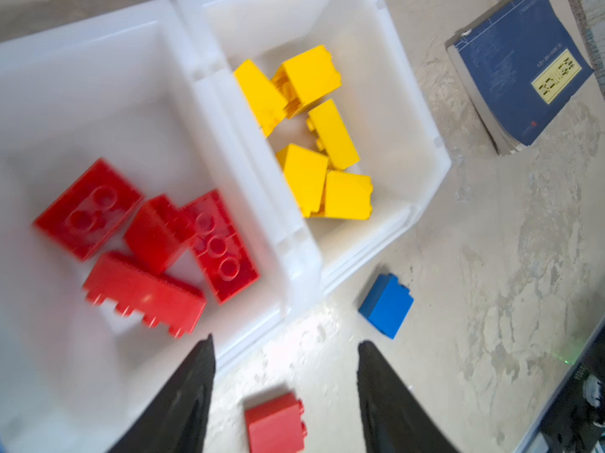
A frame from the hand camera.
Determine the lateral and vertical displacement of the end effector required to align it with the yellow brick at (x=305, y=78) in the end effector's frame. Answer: right 1.6 cm / up 6.9 cm
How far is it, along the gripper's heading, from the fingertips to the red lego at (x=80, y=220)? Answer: 7.6 cm
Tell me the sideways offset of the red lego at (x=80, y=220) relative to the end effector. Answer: left 11.5 cm
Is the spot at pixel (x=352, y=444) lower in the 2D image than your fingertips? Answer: yes
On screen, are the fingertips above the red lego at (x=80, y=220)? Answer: no
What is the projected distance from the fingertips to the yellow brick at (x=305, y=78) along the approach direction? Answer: 15.4 cm
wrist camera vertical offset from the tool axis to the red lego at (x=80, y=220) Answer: up 0.6 cm
